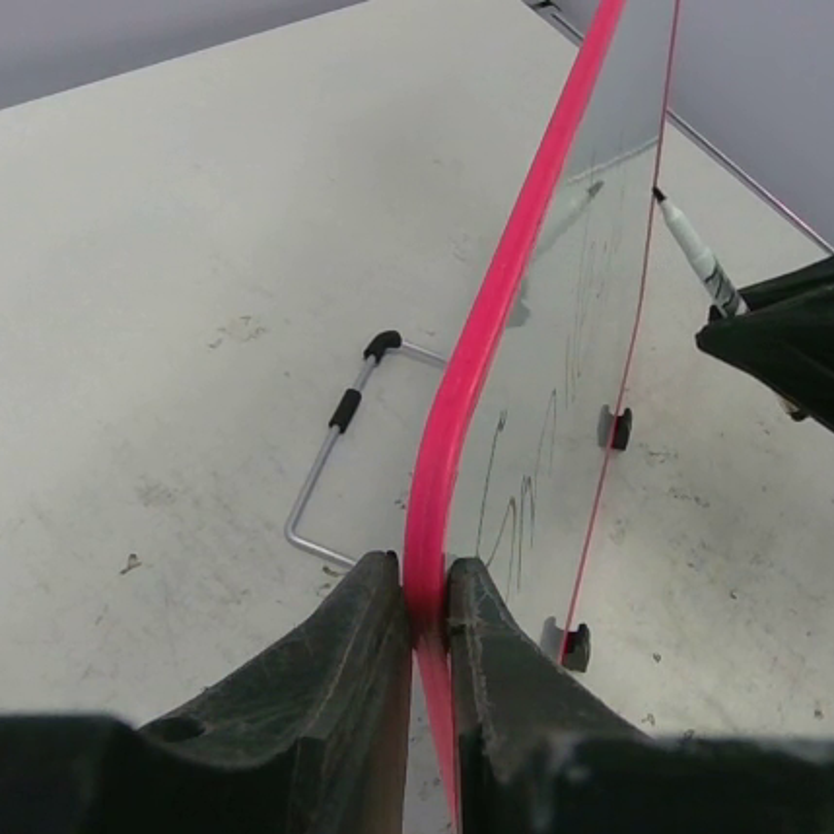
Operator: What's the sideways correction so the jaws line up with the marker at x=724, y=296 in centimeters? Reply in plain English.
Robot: That's 11.8 cm right.
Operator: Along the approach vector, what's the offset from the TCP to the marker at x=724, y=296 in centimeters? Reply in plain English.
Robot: About 20.6 cm, forward only.
